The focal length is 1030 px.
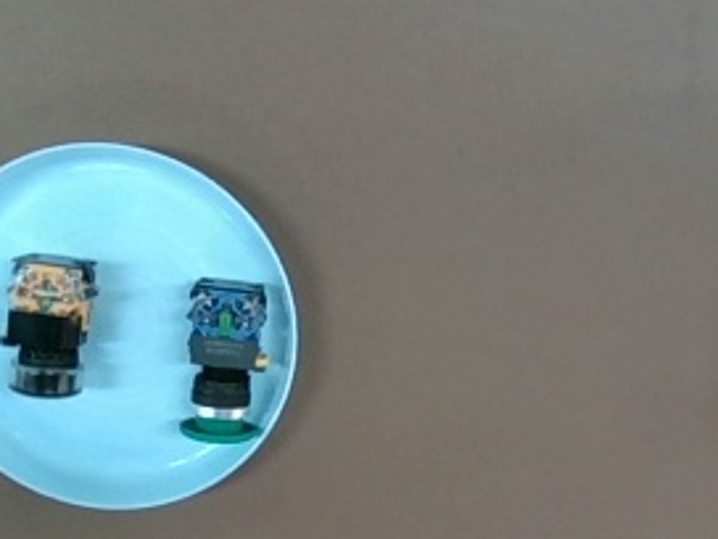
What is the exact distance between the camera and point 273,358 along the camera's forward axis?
0.519 meters

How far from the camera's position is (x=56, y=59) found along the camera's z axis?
507mm

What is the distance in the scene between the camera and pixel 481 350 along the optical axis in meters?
0.527

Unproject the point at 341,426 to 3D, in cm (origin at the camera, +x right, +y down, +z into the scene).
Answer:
(-0.9, 8.3, 53.5)

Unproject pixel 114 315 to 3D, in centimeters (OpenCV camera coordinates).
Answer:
(-12.3, 2.4, 52.6)

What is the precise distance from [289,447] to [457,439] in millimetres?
89

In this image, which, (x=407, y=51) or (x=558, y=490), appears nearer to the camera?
(x=407, y=51)

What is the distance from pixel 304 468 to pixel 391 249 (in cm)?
12.5

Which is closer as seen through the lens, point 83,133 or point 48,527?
point 83,133

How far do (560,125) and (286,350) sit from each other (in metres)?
0.176

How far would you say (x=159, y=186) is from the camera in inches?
20.19

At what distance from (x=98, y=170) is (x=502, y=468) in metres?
0.255

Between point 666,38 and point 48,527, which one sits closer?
point 666,38

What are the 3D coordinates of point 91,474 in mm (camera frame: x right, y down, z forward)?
(-139, 107, 535)

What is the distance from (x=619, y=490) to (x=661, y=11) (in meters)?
0.246

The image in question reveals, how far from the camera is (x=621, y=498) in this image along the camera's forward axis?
0.539m

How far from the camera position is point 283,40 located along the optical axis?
19.84 inches

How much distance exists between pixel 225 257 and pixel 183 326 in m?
0.042

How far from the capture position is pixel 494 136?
509 mm

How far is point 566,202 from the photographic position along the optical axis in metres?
0.514

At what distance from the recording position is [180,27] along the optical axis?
1.652 ft
